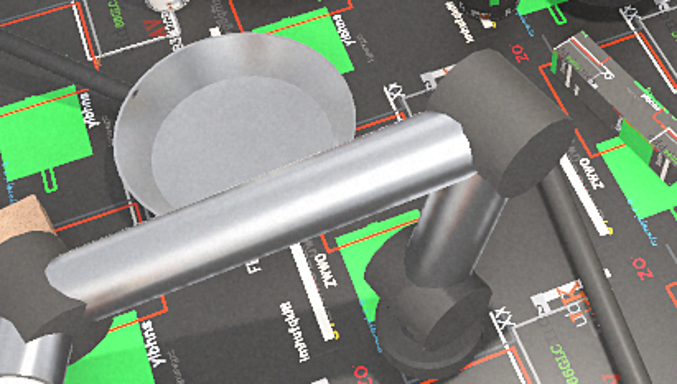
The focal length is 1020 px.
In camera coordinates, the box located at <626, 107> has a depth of 100.6 centimetres.
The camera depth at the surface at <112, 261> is 78.0 centimetres.
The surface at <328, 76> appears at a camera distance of 106.6 centimetres.
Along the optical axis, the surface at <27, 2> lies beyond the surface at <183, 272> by 42.9 centimetres.
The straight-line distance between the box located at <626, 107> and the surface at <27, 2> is 68.4 centimetres.
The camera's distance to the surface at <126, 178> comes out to 101.4 centimetres.
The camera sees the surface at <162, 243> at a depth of 77.0 centimetres.
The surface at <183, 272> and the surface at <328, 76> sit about 35.8 centimetres from each other.
